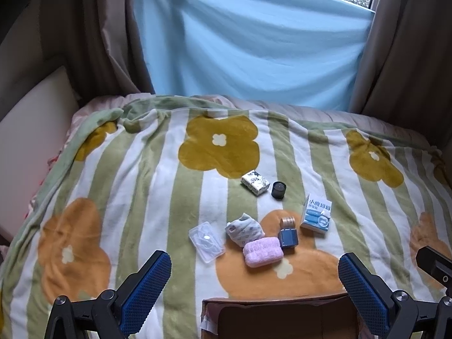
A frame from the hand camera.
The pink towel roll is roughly 78 mm across.
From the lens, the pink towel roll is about 399 mm away.
